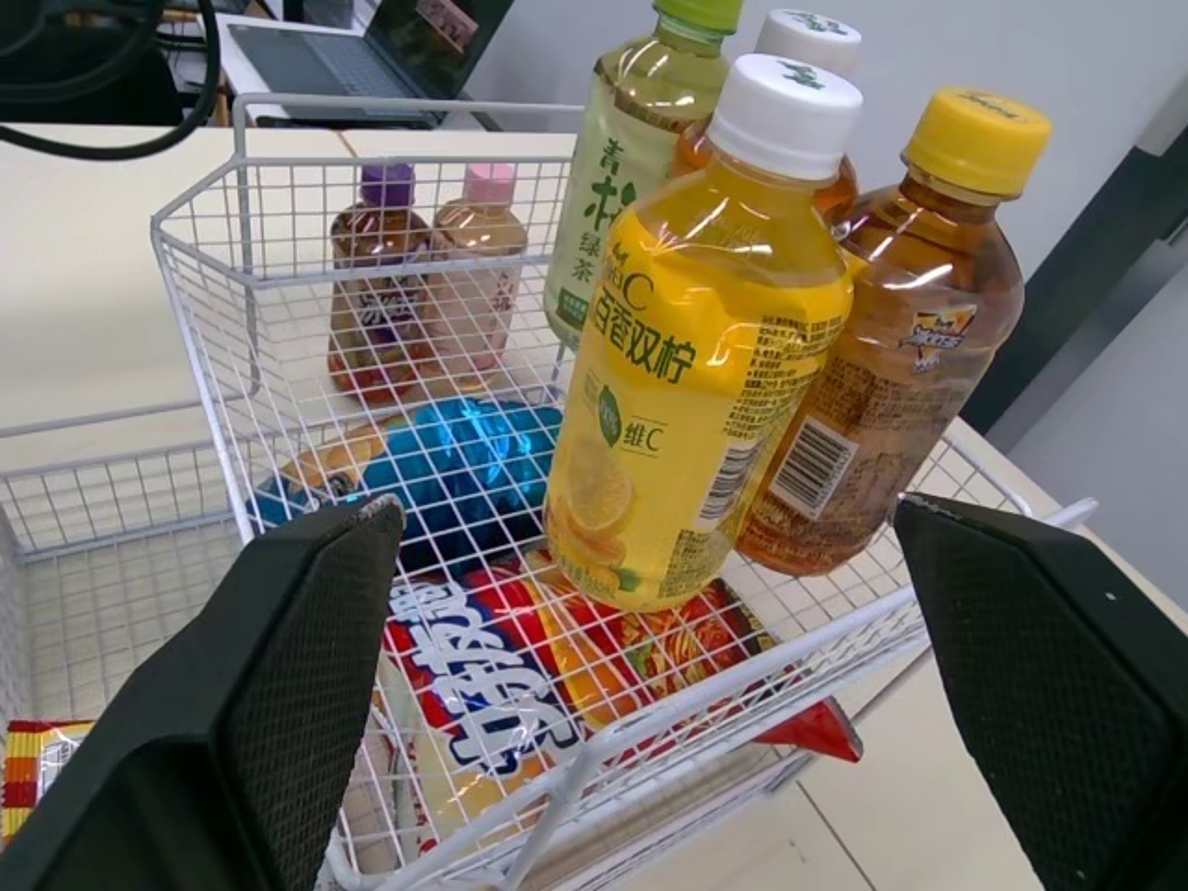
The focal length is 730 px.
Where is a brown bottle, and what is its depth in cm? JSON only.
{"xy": [910, 353], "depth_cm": 21.1}
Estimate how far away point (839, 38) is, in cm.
22.0
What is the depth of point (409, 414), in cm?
32.3
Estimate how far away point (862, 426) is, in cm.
22.6
